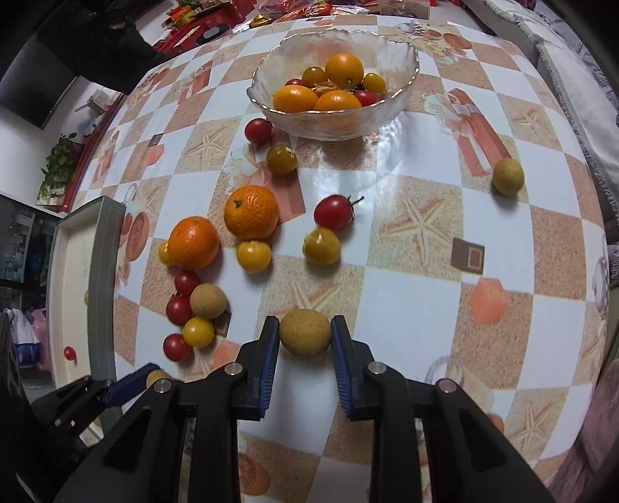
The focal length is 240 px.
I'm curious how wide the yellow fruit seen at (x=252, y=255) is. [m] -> The yellow fruit seen at (x=252, y=255): about 0.021 m.
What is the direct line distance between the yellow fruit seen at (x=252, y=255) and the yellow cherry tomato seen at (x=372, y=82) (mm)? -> Approximately 166 mm.
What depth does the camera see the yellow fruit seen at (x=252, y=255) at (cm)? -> It's about 14.1 cm away.
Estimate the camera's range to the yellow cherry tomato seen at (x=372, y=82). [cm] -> That's 14.6 cm.
